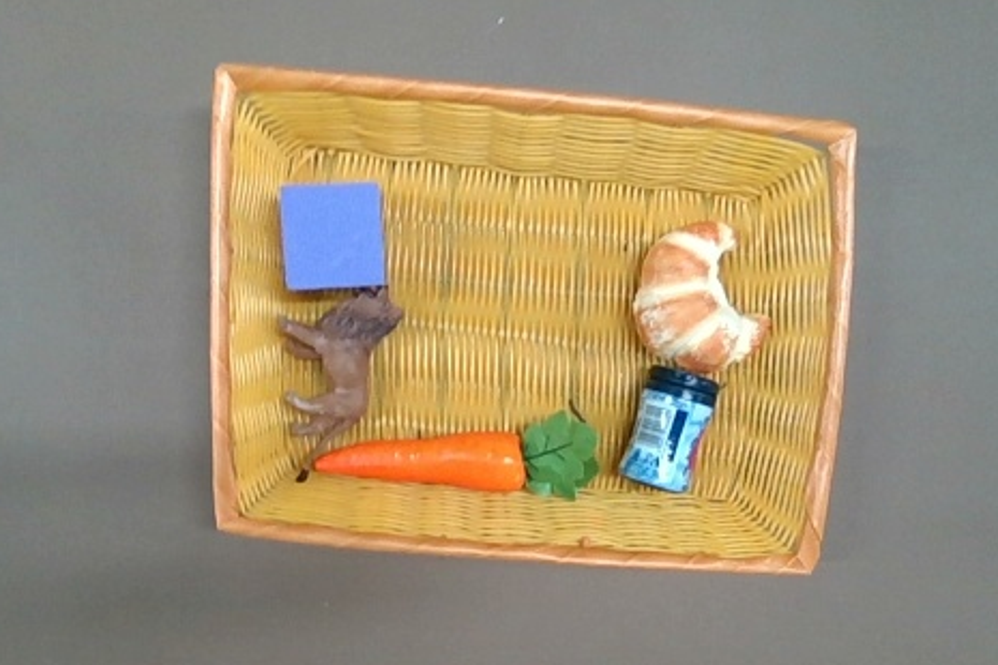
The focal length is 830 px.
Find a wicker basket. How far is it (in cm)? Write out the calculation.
Pixel: (529, 202)
Opposite edges: (213, 298), (844, 353)
Size in the image = √((844 - 213)² + (353 - 298)²) = 633 px
Real size ≈ 39.2 cm
Depth = focal length · real size / size in the image = 830 · 39.2 / 633 = 51.4 cm
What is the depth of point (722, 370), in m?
0.56
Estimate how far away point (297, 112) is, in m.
0.50
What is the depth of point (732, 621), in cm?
60.6
